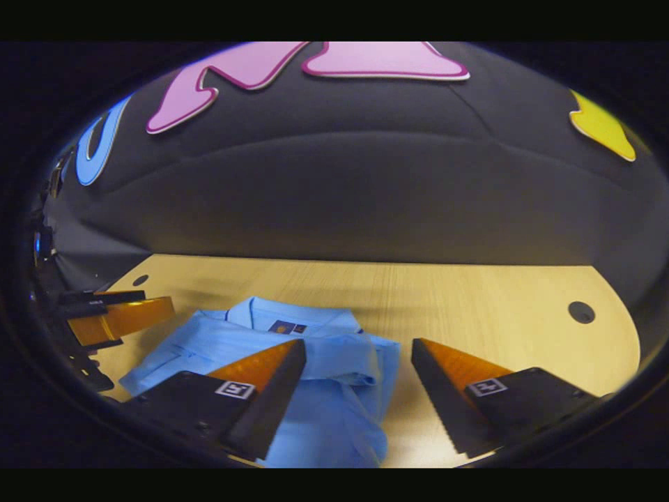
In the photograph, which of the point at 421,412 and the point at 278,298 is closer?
the point at 421,412

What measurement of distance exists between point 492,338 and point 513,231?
18.1 centimetres

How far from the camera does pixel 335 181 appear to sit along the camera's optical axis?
10.30 inches

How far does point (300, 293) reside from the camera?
0.329 m

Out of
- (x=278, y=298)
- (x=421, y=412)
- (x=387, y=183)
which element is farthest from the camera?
(x=278, y=298)

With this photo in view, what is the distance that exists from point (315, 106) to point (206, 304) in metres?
0.366

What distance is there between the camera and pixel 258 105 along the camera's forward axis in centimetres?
19.4

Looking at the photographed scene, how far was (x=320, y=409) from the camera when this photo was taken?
154 millimetres

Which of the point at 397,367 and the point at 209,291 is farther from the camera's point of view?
the point at 209,291

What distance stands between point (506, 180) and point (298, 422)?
1.220ft

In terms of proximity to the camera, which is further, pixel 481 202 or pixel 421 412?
pixel 481 202

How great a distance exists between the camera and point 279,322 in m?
0.268

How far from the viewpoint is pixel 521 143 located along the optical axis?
160 mm

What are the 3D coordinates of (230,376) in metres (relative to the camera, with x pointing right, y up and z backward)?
(-0.053, -0.068, -0.084)

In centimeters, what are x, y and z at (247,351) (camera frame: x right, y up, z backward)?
(-10.3, -12.8, -21.9)

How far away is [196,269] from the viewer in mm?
438

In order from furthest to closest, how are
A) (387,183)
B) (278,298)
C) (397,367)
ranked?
(278,298), (387,183), (397,367)

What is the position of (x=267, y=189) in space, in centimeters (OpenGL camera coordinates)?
(-9.3, 9.6, -28.8)

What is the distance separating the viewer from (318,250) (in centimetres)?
36.9

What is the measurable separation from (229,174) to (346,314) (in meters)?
0.269

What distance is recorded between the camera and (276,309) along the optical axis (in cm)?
28.9

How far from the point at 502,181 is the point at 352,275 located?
0.883ft

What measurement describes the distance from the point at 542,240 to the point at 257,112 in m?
0.461
